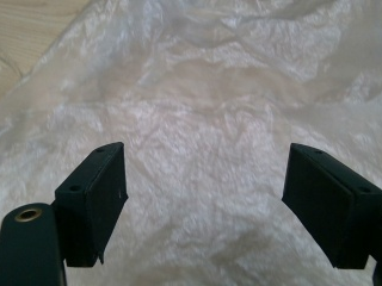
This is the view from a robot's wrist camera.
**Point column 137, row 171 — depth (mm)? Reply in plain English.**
The range from the camera to point column 137, row 171 is 137 mm.

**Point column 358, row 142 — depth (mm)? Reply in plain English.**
The range from the camera to point column 358, row 142 is 150 mm.

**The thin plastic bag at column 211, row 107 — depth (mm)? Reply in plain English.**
The range from the camera to the thin plastic bag at column 211, row 107 is 161 mm.

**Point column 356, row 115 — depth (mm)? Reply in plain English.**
The range from the camera to point column 356, row 115 is 161 mm.

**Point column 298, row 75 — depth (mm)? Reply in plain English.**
The range from the camera to point column 298, row 75 is 178 mm.

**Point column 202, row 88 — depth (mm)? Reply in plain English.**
The range from the camera to point column 202, row 88 is 169 mm.

